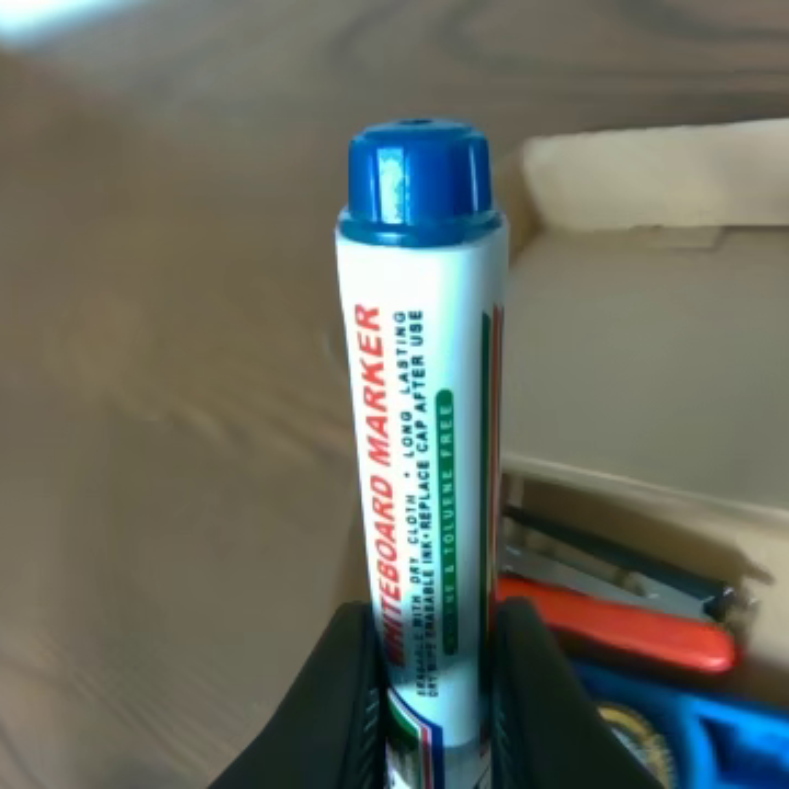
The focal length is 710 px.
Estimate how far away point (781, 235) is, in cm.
27.9
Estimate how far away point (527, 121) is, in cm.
35.7
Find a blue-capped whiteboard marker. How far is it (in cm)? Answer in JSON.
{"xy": [421, 226], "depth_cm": 6.0}
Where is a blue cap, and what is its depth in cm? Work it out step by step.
Pixel: (417, 161)
Edge pixels: (349, 183), (489, 183)
Span in pixels = 489 - 349 = 140 px
Physical span ≈ 1.2 cm
Depth = focal length * physical span / span in pixels = 710 * 1.2 / 140 = 6.1 cm
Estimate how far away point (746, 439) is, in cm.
27.0
